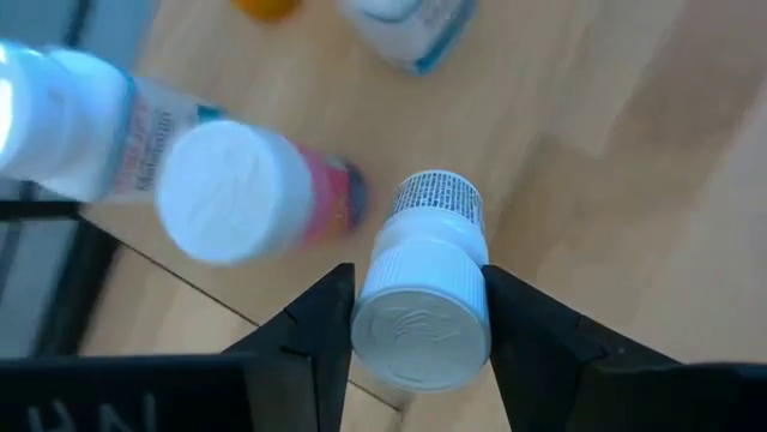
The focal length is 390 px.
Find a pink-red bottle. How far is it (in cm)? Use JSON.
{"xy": [246, 191], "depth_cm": 9.6}
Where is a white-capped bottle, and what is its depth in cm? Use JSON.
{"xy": [422, 318], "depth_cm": 8.8}
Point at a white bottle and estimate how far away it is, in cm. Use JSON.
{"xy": [72, 126], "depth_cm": 12.4}
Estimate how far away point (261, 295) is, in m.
0.181
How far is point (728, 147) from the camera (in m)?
0.177
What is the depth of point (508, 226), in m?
0.200
